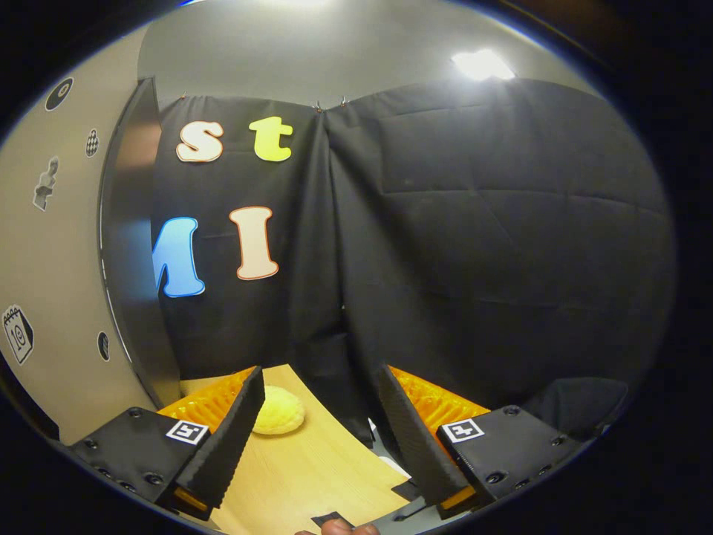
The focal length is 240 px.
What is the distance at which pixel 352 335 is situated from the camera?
877 millimetres

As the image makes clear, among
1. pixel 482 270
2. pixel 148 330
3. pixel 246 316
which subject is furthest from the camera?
pixel 246 316

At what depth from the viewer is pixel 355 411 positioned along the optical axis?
0.95 metres

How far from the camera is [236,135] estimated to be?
745 millimetres

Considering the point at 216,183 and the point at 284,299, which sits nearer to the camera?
the point at 216,183

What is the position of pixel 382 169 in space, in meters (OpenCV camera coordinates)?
(0.106, -0.410, 0.814)

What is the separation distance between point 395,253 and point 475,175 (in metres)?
0.41

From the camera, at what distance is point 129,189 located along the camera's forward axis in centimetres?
25.2

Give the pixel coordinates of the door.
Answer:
(59,282)

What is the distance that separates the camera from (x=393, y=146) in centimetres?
78.1

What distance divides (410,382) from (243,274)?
811 mm

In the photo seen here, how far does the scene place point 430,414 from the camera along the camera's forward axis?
84 mm

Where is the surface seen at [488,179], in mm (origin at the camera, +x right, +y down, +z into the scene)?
(423, -307, 614)

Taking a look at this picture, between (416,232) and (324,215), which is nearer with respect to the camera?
(416,232)

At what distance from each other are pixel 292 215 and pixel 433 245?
559 millimetres

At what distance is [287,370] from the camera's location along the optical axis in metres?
0.80

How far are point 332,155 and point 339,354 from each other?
0.97 meters

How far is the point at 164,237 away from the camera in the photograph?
0.57m
